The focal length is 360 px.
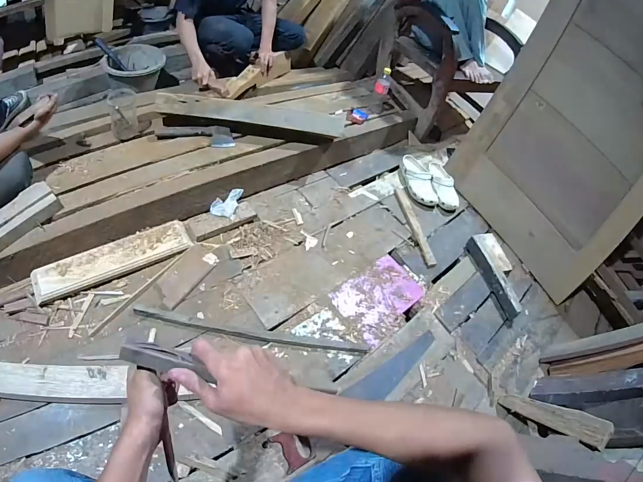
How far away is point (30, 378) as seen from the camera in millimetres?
584

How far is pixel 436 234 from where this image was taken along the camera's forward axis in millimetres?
1283

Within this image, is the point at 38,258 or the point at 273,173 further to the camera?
the point at 273,173

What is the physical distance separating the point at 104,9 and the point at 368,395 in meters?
1.866

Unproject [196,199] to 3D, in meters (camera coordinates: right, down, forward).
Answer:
(-0.373, -0.120, 1.030)

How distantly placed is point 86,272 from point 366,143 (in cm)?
113.4

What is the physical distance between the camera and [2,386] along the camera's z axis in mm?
545

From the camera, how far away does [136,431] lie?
0.308m

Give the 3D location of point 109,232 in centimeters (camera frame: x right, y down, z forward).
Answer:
(-57.9, -1.2, 86.8)

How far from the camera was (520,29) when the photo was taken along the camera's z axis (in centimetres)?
157.2

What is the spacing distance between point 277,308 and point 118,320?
16.59 inches

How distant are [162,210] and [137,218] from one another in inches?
3.27

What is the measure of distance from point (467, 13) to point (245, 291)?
1398mm

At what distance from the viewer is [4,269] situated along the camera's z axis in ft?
2.210

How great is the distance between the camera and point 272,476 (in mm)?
677

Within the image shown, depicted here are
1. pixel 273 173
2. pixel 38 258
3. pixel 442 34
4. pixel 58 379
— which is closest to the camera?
pixel 58 379

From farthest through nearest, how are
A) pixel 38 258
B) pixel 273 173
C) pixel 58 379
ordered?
pixel 273 173 > pixel 38 258 > pixel 58 379

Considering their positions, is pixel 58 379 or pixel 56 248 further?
pixel 56 248

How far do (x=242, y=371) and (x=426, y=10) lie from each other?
1627 mm

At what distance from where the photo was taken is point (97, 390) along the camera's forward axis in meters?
0.638

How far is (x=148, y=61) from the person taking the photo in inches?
52.94

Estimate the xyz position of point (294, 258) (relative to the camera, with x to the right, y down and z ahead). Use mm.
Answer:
(-79, 52, 1058)

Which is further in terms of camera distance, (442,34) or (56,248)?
(442,34)
